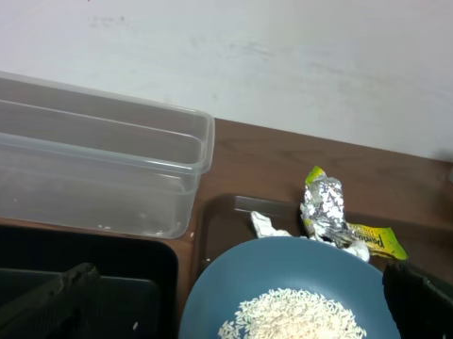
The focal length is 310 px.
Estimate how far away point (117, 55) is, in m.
0.540
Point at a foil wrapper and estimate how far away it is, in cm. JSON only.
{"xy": [324, 217], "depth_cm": 36.1}
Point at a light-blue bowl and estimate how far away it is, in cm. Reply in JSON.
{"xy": [267, 264], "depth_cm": 28.4}
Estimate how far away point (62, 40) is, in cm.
52.2
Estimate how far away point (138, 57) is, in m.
0.546
